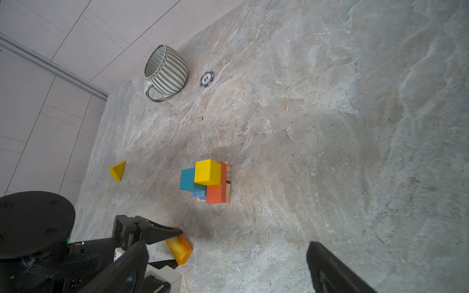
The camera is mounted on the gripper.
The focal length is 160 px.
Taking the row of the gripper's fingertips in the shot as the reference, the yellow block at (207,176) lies above it.
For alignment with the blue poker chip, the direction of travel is left.
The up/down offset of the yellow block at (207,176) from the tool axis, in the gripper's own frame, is 4.1 cm down.
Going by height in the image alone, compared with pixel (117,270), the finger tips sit higher.
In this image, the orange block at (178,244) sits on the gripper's left.
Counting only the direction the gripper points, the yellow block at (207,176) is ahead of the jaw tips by 13.8 cm.
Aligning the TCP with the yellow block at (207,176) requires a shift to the left.
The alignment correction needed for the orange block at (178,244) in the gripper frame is 8.0 cm left and 16.8 cm down.
